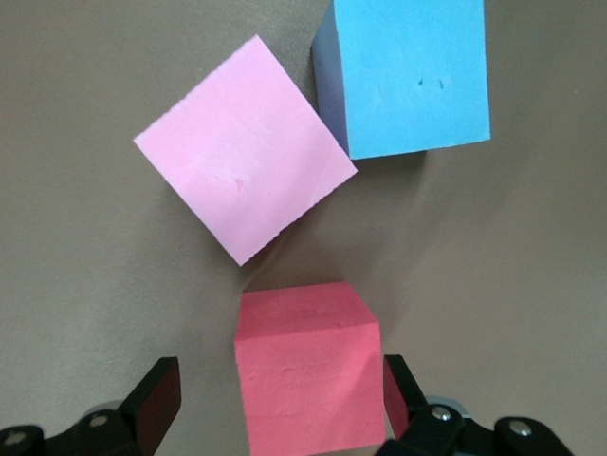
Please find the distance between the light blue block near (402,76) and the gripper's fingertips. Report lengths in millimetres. About 130 millimetres
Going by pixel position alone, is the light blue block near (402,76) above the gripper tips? Yes
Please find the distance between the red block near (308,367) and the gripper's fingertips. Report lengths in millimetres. About 14 millimetres
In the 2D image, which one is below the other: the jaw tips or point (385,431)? Point (385,431)
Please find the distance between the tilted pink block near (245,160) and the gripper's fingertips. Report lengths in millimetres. About 90 millimetres
